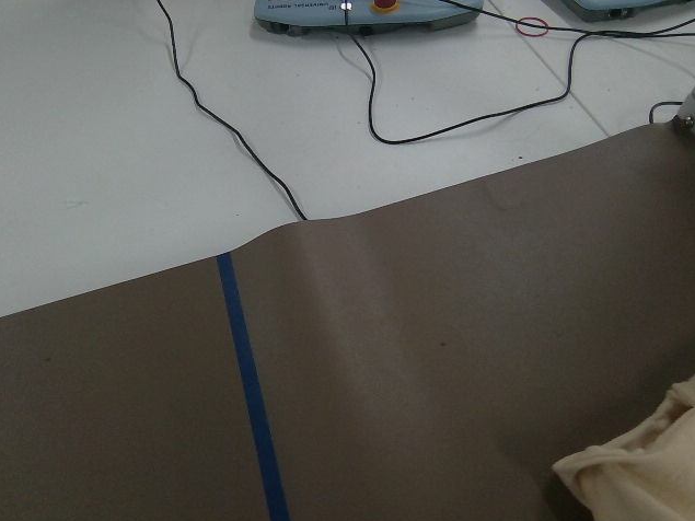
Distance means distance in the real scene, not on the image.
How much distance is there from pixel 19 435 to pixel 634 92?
0.66 meters

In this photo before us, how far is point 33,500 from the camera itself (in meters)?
0.28

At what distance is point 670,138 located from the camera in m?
0.39

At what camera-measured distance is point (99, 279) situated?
484mm

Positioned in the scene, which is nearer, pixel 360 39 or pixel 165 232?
pixel 165 232

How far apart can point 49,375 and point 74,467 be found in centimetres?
6.5

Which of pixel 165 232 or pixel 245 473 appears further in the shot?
pixel 165 232

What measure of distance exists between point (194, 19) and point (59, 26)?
0.20 m

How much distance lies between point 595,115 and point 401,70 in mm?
230

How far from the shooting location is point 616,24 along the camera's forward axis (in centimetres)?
65.1

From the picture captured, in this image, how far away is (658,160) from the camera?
0.38 meters

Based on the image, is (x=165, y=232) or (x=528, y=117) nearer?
(x=165, y=232)

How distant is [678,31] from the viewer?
25.06 inches

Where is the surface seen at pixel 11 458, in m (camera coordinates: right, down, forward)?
(-0.196, 0.115, 0.294)

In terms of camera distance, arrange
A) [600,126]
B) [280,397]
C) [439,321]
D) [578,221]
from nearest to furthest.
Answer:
1. [280,397]
2. [439,321]
3. [578,221]
4. [600,126]

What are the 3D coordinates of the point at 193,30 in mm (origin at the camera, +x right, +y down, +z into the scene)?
(-213, -318, 704)

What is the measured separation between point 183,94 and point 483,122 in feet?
1.19

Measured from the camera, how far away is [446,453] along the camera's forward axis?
279 millimetres

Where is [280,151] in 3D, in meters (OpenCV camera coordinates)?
(-0.074, -0.120, 0.564)

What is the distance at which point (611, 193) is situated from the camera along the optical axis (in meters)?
0.37

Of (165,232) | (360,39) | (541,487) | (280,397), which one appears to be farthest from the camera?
(360,39)

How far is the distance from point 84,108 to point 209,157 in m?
0.19

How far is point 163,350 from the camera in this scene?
0.33 meters
